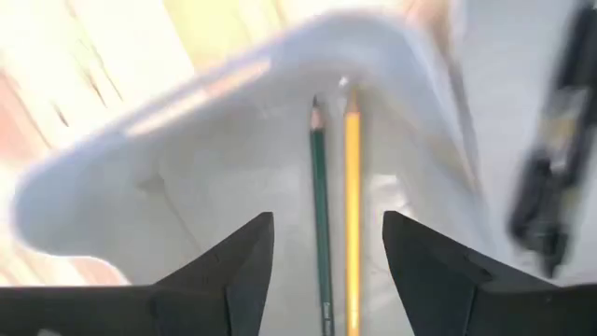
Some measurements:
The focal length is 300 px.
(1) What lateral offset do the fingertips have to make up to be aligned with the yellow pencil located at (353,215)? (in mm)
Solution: 19 mm right
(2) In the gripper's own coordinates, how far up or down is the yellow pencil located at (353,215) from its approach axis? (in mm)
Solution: 28 mm down
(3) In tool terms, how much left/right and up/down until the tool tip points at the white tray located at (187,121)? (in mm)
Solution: 72 mm left, then 22 mm up
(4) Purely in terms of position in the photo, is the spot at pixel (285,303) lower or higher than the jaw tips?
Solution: Lower
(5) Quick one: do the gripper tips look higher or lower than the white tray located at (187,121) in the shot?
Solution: Lower
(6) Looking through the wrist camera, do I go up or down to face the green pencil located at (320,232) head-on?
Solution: Down
